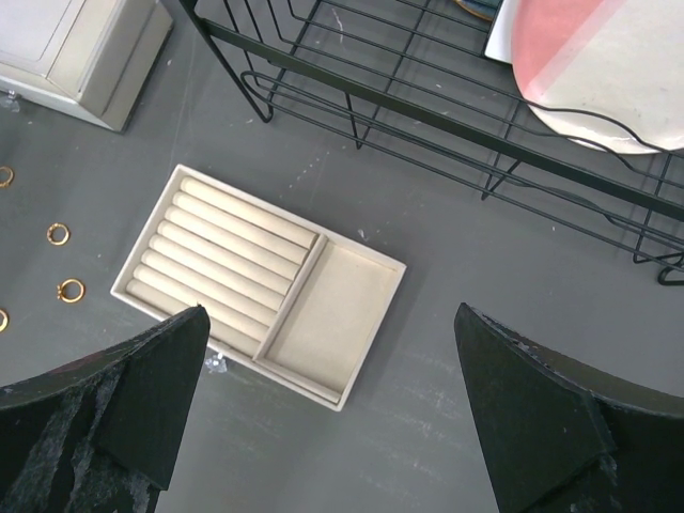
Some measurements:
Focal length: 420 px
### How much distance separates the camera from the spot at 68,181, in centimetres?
I'd say 42.2 centimetres.

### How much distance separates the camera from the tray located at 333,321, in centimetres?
I'd say 37.2 centimetres.

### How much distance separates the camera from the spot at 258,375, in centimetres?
I'd say 37.5 centimetres.

